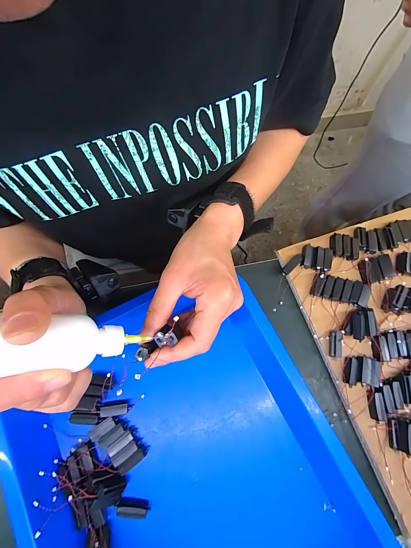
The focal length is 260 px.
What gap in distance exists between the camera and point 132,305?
267 mm

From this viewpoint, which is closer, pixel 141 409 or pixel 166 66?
pixel 166 66

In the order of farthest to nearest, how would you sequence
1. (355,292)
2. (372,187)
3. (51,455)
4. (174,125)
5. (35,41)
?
(372,187)
(355,292)
(51,455)
(174,125)
(35,41)

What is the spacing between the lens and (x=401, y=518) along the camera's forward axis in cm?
24.5

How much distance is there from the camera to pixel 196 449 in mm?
264

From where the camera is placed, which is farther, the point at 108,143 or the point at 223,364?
the point at 223,364

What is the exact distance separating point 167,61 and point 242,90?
2.57 inches

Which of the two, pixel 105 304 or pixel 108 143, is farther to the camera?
pixel 105 304

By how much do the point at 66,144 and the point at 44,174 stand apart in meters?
0.035

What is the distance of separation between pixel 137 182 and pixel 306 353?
26.5 centimetres

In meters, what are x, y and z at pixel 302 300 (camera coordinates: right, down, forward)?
(0.116, 0.032, 0.306)

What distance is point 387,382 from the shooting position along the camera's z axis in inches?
10.82

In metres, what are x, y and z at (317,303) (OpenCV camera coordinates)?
(0.133, 0.035, 0.304)

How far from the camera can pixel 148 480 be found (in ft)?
0.831

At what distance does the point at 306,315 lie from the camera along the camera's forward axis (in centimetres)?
30.4

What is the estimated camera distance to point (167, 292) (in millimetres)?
215

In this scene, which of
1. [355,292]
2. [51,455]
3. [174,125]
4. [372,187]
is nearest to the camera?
[174,125]

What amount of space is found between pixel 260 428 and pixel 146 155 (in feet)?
0.969

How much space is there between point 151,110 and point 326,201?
69.4cm

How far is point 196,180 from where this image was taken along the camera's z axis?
0.262m

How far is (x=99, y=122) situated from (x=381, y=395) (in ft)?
1.206

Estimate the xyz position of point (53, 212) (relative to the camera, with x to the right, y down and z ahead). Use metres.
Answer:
(-0.151, -0.061, 0.254)

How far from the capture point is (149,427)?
0.268 meters
